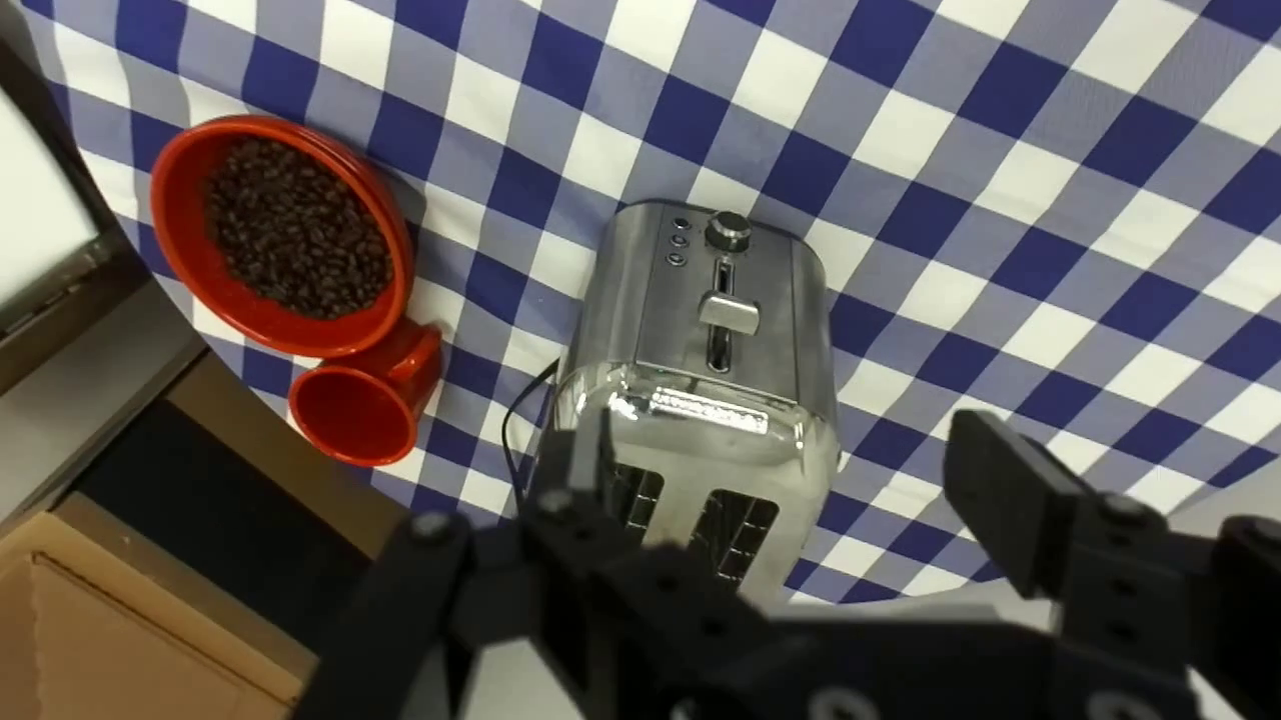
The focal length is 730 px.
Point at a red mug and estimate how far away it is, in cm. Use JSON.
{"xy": [357, 398], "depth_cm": 54.0}
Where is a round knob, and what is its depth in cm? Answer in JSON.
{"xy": [727, 226], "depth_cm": 41.2}
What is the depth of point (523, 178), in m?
0.469
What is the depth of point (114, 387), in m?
0.860
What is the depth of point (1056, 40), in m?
0.385
